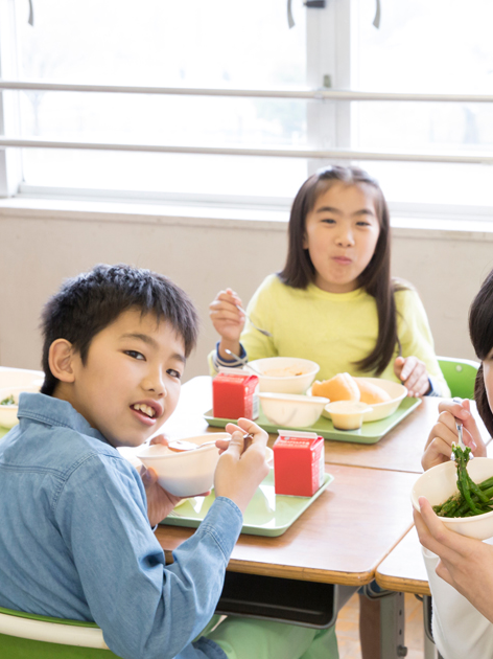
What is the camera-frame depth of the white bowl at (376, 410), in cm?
211.9
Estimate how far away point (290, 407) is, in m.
2.037
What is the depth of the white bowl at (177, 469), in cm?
159.9
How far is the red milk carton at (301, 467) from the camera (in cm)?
169.2
